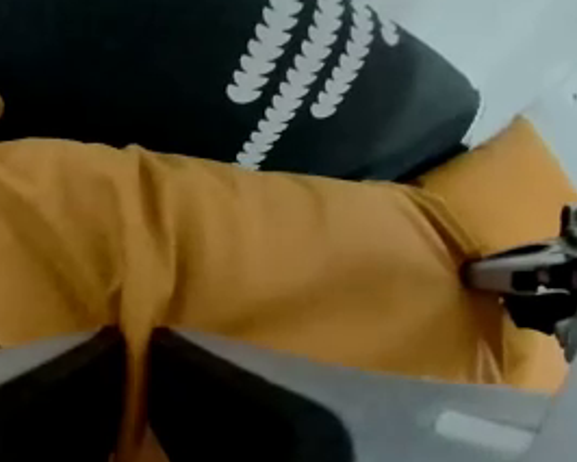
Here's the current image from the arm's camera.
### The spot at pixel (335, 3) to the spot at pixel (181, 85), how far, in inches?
I'd say 8.4 in.

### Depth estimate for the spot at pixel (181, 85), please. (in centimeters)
Approximately 30.3 cm.

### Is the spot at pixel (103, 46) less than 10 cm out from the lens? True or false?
false

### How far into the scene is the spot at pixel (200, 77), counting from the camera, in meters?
Estimated at 0.309 m.

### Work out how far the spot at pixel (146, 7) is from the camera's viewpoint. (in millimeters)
Roughly 225 mm.

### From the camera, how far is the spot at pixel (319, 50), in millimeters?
Estimated at 374 mm.

